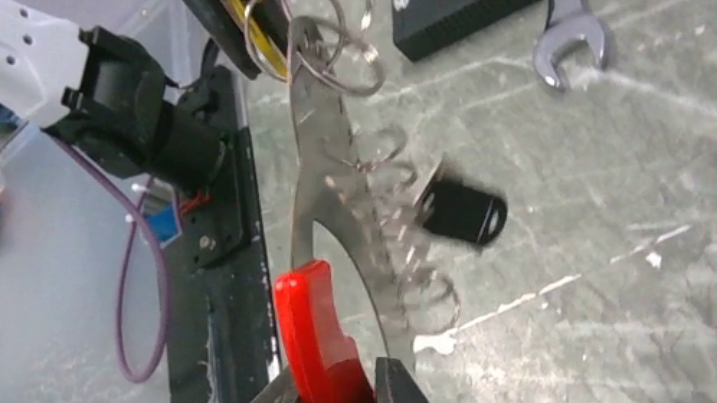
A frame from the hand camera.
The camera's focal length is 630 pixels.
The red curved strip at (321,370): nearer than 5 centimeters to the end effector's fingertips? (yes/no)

Yes

